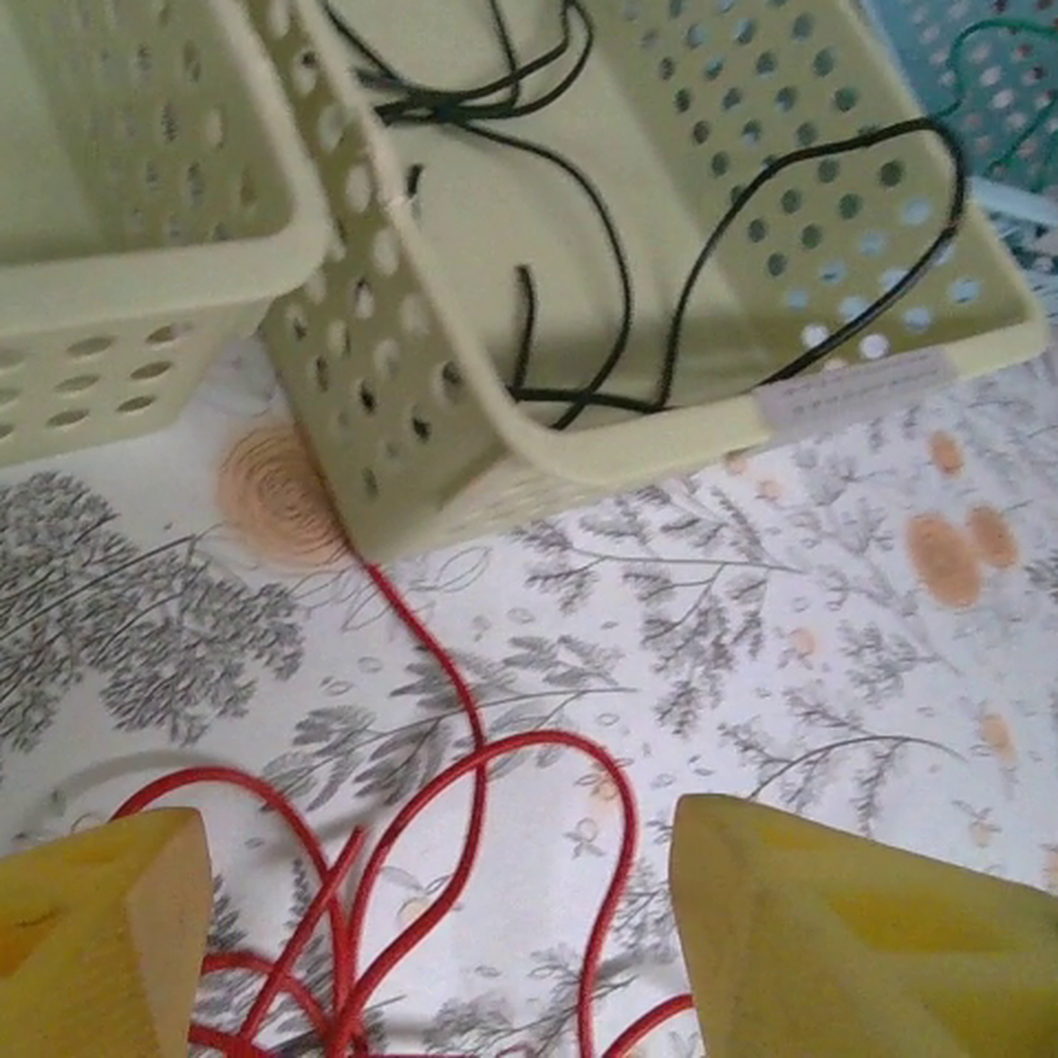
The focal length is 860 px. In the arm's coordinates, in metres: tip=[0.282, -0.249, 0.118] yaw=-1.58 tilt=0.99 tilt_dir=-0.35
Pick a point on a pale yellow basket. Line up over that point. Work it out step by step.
Pale yellow basket: at (87, 170)
Where the gripper would land: (215, 892)
Gap right in the picture: about -0.054 m
Gap up in the picture: about 0.166 m
Picture right, in the arm's axes = (cos(yaw), sin(yaw)) = (cos(-1.58), sin(-1.58)) = (-0.009, -1.000)
Picture up, in the arm's axes = (-sin(yaw), cos(yaw)) = (1.000, -0.009)
Move = gap right * picture right + gap up * picture up = -0.054 * (-0.009, -1.000) + 0.166 * (1.000, -0.009) = (0.166, 0.053) m
New position = tip + move = (0.282, -0.249) + (0.166, 0.053) = (0.448, -0.196) m
Distance to move = sqrt(0.166^2 + 0.053^2) = 0.174 m
Already lined up (within 0.02 m)? 0.174 >= 0.02, so no
